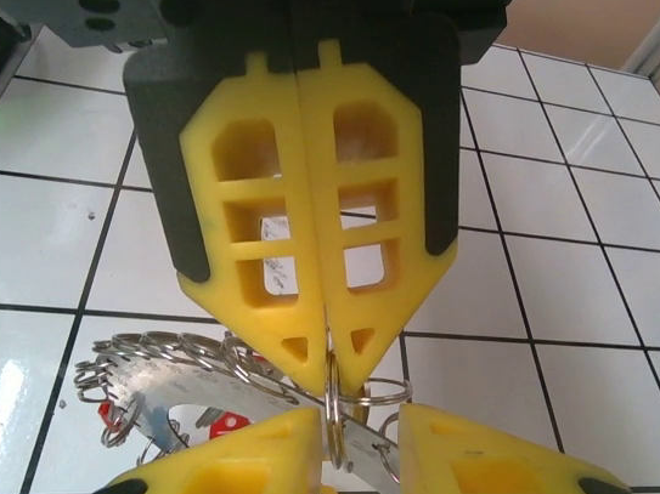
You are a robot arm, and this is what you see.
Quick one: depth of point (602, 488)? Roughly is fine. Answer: around 6 cm
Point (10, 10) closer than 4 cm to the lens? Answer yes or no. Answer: no
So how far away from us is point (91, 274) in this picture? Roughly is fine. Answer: around 30 cm
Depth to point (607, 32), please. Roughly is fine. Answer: around 64 cm
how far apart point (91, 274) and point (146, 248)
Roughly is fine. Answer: around 4 cm
